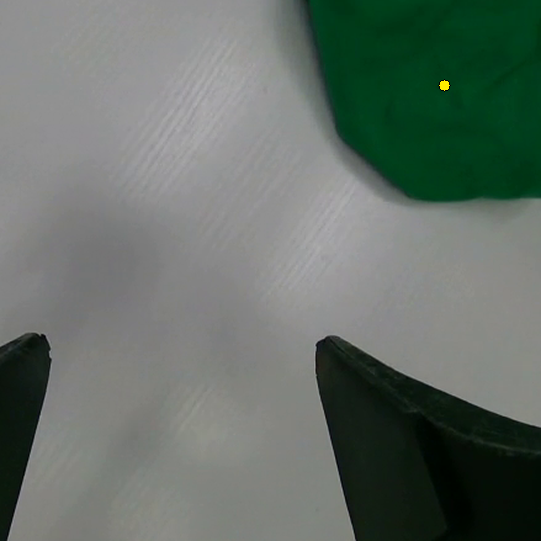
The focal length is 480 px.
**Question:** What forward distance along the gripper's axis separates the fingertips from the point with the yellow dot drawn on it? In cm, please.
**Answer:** 19.6 cm

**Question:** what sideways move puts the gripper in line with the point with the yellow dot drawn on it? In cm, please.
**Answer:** right: 15.4 cm

